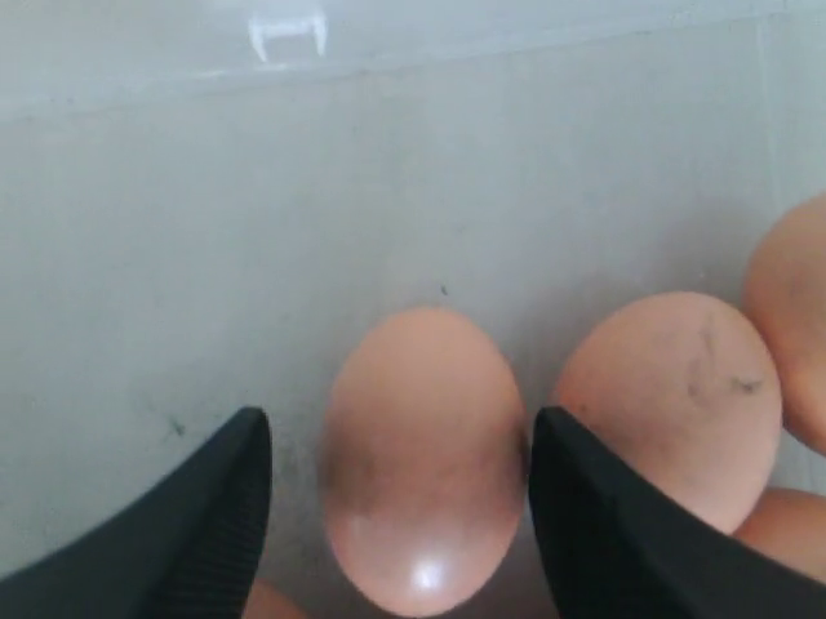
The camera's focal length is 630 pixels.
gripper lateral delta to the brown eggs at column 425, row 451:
Right 0.003 m
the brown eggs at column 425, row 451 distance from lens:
0.111 m
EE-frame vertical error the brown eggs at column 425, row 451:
Up 0.006 m
